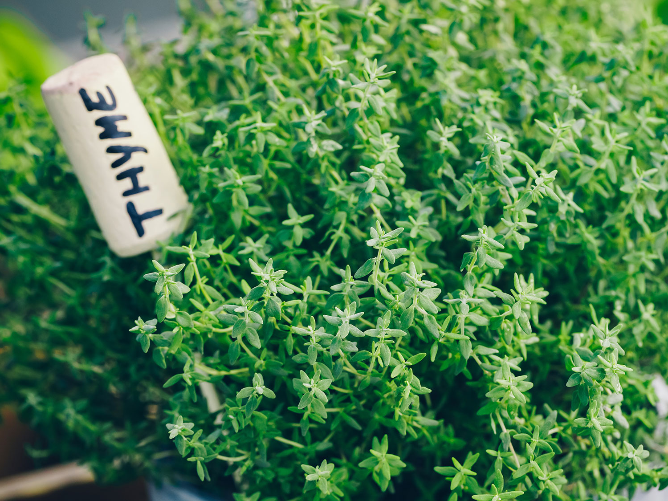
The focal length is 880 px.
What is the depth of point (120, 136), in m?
0.193
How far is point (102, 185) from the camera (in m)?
0.195
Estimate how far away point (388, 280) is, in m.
0.167
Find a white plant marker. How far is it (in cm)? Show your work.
Pixel: (116, 153)
Opposite edges: (77, 63), (155, 246)
Span in the image = √((155 − 77)² + (246 − 63)²) = 199 px
True span ≈ 4.4 cm
Depth = focal length × true span ÷ span in the image = 880 × 4.4 ÷ 199 = 19.5 cm
